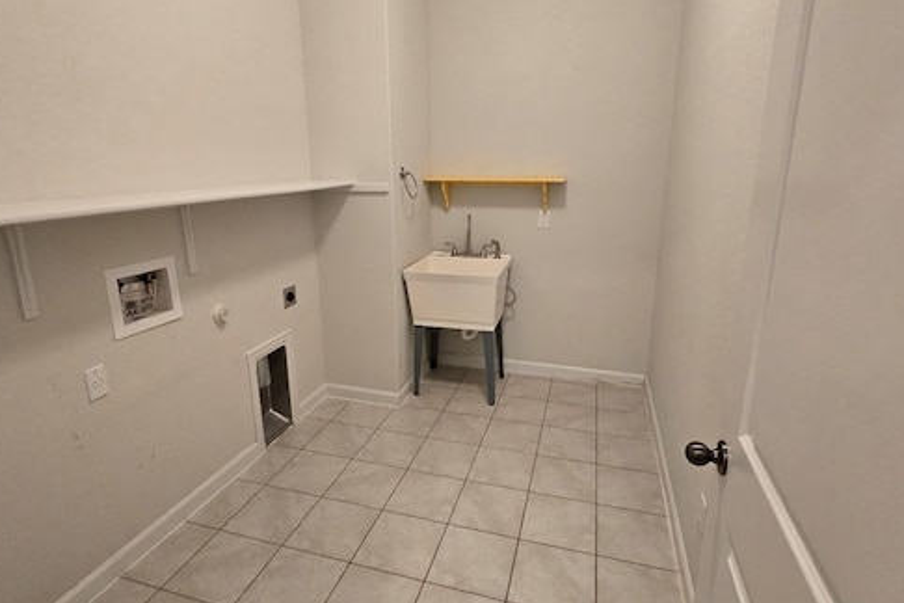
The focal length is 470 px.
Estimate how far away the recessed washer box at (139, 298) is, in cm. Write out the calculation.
Edge pixels: (109, 304), (180, 292)
Physical size ≈ 25.8 cm
Size in pixels = √((180 - 109)² + (304 - 292)²) = 72 px
Distance from the camera = focal length · physical size / size in pixels = 470 · 25.8 / 72 = 168.4 cm
